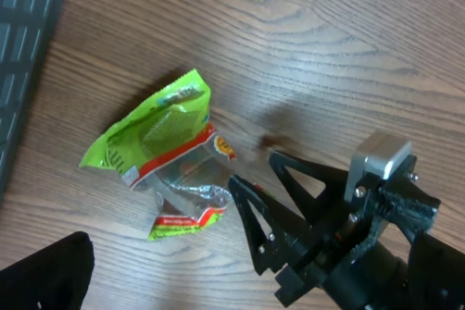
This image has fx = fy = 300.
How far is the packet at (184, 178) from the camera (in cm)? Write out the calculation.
True size ≈ 13.5 cm
Edge pixels: (132, 111), (217, 220)
Size in the image = √((217 - 132)² + (220 - 111)²) = 138 px
Depth = focal length × true size / size in the image = 300 × 13.5 / 138 = 29.3 cm
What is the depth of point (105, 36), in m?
0.285
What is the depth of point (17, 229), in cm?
32.3
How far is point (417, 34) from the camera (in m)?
0.316
